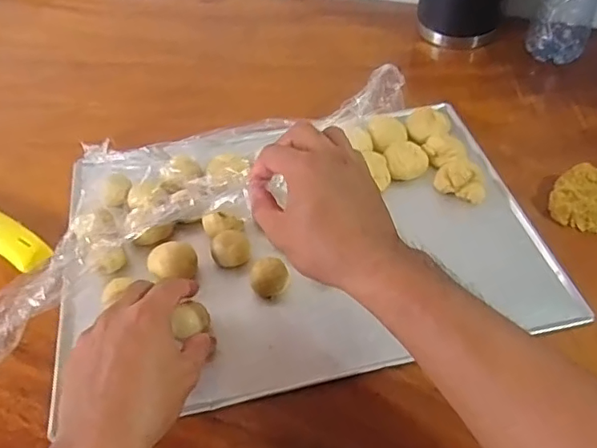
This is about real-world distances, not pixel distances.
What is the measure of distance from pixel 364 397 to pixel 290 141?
21.0cm

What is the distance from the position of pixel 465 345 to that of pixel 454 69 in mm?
555

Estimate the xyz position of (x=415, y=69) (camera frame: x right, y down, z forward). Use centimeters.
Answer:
(17.3, -22.8, 78.7)

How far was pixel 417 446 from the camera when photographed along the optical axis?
1.305ft

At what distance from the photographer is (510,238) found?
539 mm

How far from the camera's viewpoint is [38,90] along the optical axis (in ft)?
2.454

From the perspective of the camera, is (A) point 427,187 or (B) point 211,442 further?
(A) point 427,187

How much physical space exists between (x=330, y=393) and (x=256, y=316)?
0.100 metres

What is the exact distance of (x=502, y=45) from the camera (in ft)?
2.563

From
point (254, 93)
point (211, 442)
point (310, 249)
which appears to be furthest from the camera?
point (254, 93)

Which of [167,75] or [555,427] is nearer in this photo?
[555,427]

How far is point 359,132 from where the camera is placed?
625mm

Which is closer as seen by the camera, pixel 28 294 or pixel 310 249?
pixel 310 249

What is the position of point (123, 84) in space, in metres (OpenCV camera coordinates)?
(-0.239, -0.192, 0.747)

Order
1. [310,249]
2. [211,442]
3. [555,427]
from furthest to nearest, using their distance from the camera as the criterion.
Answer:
[211,442], [310,249], [555,427]

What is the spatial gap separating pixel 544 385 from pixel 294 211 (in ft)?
0.606

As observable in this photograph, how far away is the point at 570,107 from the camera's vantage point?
67.8 centimetres

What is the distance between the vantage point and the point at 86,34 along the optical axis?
871mm

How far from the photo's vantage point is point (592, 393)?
0.937 feet

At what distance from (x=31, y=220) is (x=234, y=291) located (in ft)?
0.816

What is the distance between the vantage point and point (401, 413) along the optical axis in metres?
0.415

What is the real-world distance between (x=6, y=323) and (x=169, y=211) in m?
0.145

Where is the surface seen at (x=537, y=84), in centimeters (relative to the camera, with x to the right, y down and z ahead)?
(34.9, -20.4, 77.5)
